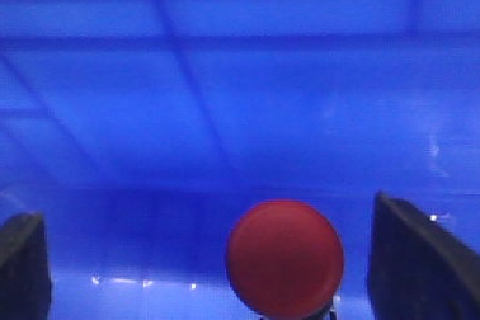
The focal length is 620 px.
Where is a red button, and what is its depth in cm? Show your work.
Position in the image: (285, 249)
Edges: (226, 260), (343, 260)
Span in the image = 343 - 226 = 117 px
Physical span ≈ 3.7 cm
Distance from the camera = focal length · physical span / span in the image = 620 · 3.7 / 117 = 19.6 cm
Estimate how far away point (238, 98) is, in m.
0.216
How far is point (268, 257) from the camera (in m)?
0.201
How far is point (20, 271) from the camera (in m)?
0.101
